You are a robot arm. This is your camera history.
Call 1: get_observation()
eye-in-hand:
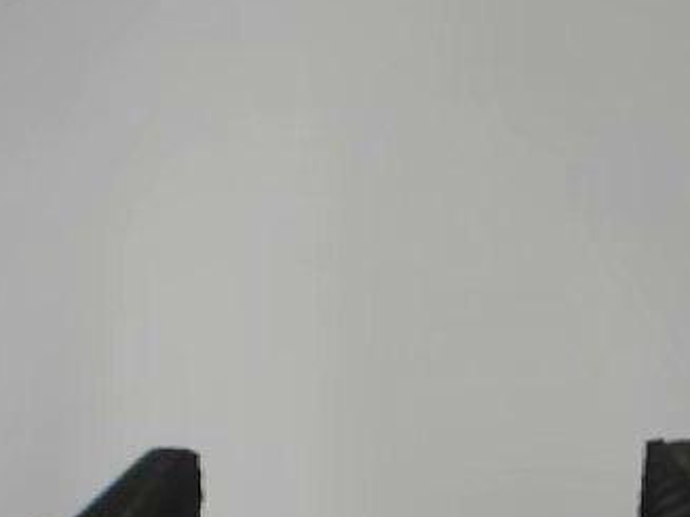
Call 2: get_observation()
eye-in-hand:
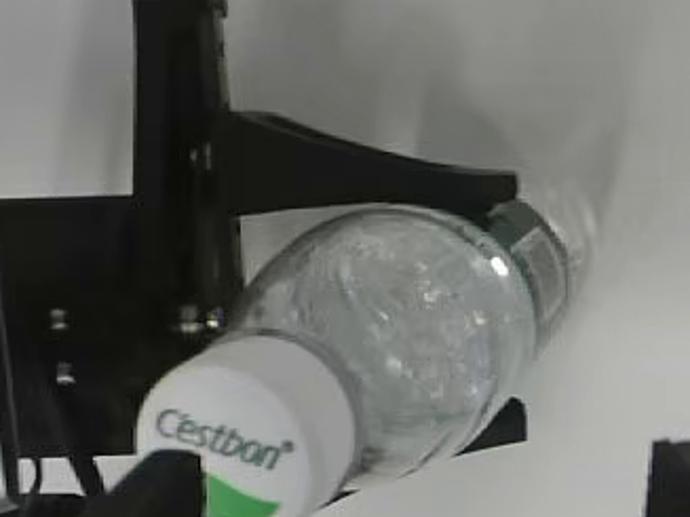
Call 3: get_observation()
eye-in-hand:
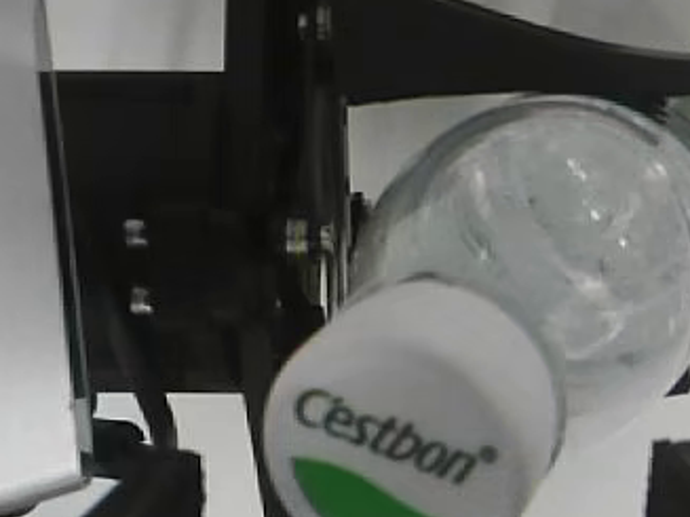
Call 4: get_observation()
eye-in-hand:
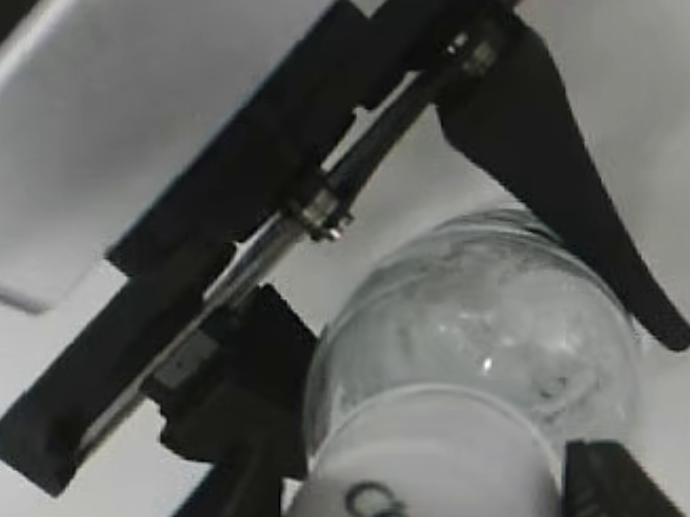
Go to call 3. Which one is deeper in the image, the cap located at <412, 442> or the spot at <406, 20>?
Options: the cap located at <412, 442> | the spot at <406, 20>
the spot at <406, 20>
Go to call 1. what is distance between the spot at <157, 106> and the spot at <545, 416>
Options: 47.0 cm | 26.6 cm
26.6 cm
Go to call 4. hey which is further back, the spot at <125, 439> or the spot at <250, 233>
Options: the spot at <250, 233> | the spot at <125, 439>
the spot at <125, 439>
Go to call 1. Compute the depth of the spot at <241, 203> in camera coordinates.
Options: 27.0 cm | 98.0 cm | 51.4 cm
51.4 cm
